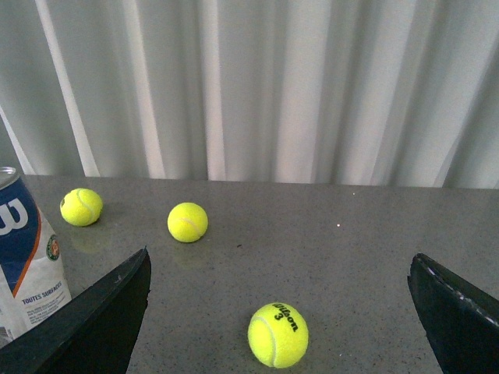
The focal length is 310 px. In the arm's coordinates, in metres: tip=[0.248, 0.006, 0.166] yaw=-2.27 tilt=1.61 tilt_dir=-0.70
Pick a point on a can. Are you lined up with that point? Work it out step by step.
Can: at (33, 284)
Spot straight below the gripper: below the image
Gap right in the image ≈ -0.205 m
Gap up in the image ≈ 0.127 m
Image right, in the arm's axes = (cos(yaw), sin(yaw)) = (cos(-2.27), sin(-2.27)) = (-0.644, -0.765)
Image up, in the arm's axes = (-sin(yaw), cos(yaw)) = (0.765, -0.644)
Move = gap right * image right + gap up * image up = -0.205 * (-0.644, -0.765) + 0.127 * (0.765, -0.644) = (0.229, 0.075) m
Goal = tip + move = (0.248, 0.006) + (0.229, 0.075) = (0.477, 0.081) m
Distance to move = sqrt(0.229^2 + 0.075^2) = 0.241 m
Lined up (within 0.02 m)? 0.241 >= 0.02, so no
